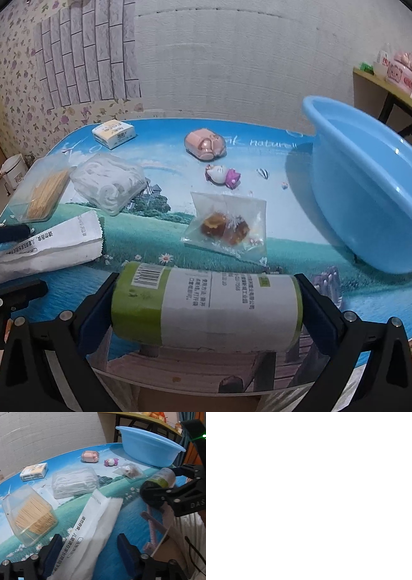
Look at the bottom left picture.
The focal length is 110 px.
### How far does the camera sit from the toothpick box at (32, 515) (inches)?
4.9 inches

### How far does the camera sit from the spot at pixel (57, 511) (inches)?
5.9 inches

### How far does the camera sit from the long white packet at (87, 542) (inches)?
4.4 inches

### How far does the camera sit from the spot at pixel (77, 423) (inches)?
28.4 inches

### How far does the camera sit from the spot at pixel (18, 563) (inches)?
2.1 inches

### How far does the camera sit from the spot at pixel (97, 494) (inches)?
6.7 inches

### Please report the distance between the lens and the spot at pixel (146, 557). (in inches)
2.7 inches

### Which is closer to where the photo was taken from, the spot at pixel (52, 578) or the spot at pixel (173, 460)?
the spot at pixel (52, 578)

